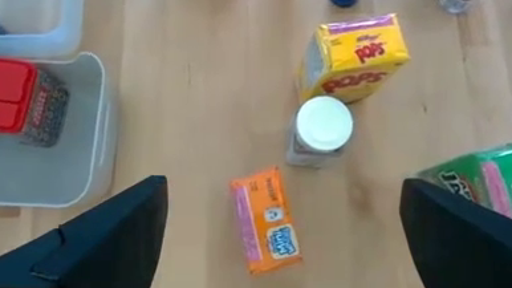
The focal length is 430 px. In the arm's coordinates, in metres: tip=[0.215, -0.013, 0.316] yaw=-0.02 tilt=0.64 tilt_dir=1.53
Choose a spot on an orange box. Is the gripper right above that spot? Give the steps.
Orange box: pixel (267, 219)
Where the gripper would land: (254, 231)
Error right in the image ≈ 0.009 m
Error up in the image ≈ 0.008 m
Image right, in the arm's axes = (cos(yaw), sin(yaw)) = (cos(-0.02), sin(-0.02)) = (1.000, -0.020)
Image up, in the arm's axes = (-sin(yaw), cos(yaw)) = (0.020, 1.000)
Move = error right · image right + error up · image up = 0.009 · (1.000, -0.020) + 0.008 · (0.020, 1.000) = (0.009, 0.008) m
Goal = tip + move = (0.215, -0.013) + (0.009, 0.008) = (0.224, -0.005) m
Distance to move = √(0.009² + 0.008²) = 0.012 m
Lined up (within 0.02 m)? 0.012 < 0.02, so yes
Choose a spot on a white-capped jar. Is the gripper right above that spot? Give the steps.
White-capped jar: pixel (322, 130)
Where the gripper would land: (254, 231)
Error right in the image ≈ 0.055 m
Error up in the image ≈ 0.077 m
Image right, in the arm's axes = (cos(yaw), sin(yaw)) = (cos(-0.02), sin(-0.02)) = (1.000, -0.020)
Image up, in the arm's axes = (-sin(yaw), cos(yaw)) = (0.020, 1.000)
Move = error right · image right + error up · image up = 0.055 · (1.000, -0.020) + 0.077 · (0.020, 1.000) = (0.057, 0.076) m
Goal = tip + move = (0.215, -0.013) + (0.057, 0.076) = (0.272, 0.063) m
Distance to move = √(0.057² + 0.076²) = 0.095 m
Lined up (within 0.02 m)? 0.095 ≥ 0.02, so no
